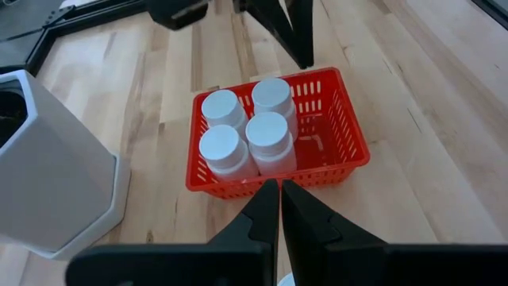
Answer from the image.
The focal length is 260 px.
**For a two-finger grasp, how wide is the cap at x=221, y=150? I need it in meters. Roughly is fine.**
Approx. 0.04 m

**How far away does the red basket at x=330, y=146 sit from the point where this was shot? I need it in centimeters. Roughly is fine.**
Approx. 29 cm

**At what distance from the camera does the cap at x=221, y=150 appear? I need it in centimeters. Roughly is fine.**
Approx. 23 cm

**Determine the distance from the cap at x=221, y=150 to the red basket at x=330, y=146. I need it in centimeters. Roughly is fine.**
Approx. 13 cm

